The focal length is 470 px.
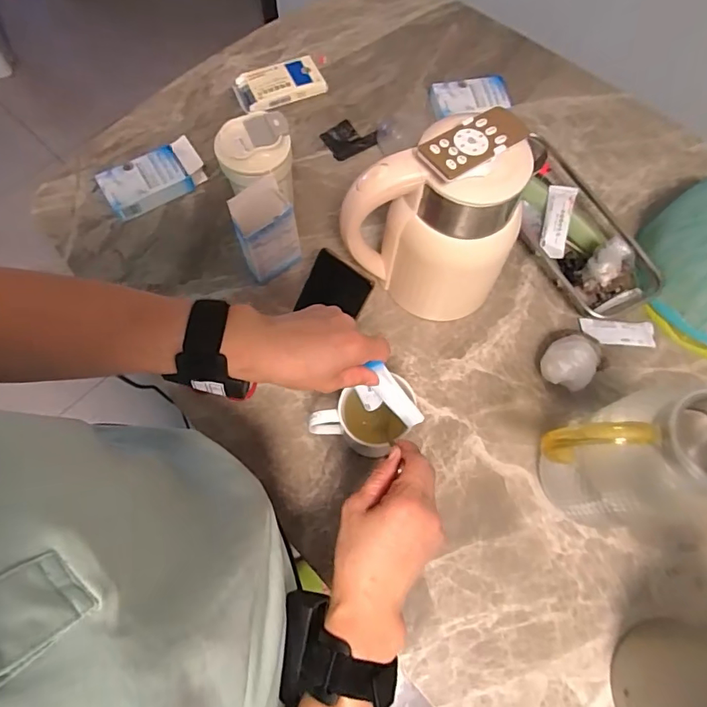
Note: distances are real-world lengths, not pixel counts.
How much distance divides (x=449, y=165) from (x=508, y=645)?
0.484 m

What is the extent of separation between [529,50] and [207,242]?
0.646 metres

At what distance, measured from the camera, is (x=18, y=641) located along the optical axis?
155 mm

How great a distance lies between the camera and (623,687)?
457mm

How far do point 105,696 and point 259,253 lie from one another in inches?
18.99

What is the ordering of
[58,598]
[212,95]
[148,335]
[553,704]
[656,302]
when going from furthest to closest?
[212,95] > [656,302] > [553,704] > [148,335] > [58,598]

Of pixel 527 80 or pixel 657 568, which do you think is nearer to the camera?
pixel 657 568

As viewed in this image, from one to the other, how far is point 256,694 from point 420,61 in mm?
898

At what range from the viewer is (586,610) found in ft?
1.664

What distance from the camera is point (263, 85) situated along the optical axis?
2.463 ft

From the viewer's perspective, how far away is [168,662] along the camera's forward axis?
18.8cm

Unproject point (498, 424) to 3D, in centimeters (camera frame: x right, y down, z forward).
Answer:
(17.8, 8.7, 58.1)

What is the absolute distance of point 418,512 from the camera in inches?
12.98

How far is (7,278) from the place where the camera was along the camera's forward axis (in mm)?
292

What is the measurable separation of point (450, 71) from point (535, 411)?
1.972 feet

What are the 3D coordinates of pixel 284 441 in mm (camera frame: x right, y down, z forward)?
(-83, 107, 570)

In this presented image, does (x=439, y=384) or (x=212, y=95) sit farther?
(x=212, y=95)

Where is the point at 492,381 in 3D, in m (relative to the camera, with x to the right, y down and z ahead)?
(0.176, 0.036, 0.601)

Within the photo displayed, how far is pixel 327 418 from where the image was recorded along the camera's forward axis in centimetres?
49.3

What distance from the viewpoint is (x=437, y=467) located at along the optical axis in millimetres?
562

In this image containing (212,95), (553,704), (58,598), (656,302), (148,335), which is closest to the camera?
(58,598)

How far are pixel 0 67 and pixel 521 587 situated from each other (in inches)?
80.08

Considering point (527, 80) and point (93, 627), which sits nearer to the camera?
point (93, 627)
